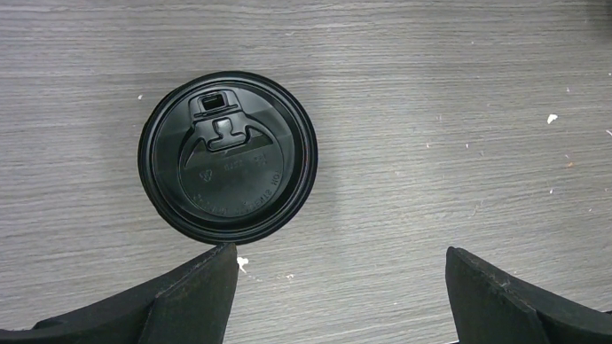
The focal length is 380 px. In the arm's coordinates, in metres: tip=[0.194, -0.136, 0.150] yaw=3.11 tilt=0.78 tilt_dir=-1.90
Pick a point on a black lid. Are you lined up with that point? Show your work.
Black lid: pixel (228, 150)
Where the gripper would land if it went straight down: (291, 209)
Error right in the image ≈ -0.041 m
Error up in the image ≈ 0.043 m
Image right, in the arm's axes = (cos(yaw), sin(yaw)) = (cos(3.11), sin(3.11)) = (-1.000, 0.032)
Image up, in the arm's axes = (-sin(yaw), cos(yaw)) = (-0.032, -1.000)
Move = error right * image right + error up * image up = -0.041 * (-1.000, 0.032) + 0.043 * (-0.032, -1.000) = (0.040, -0.044) m
Target = tip + move = (0.194, -0.136) + (0.040, -0.044) = (0.234, -0.180) m
Length of the move = sqrt(0.040^2 + (-0.044)^2) = 0.059 m
Lined up (within 0.02 m)? 0.059 >= 0.02, so no
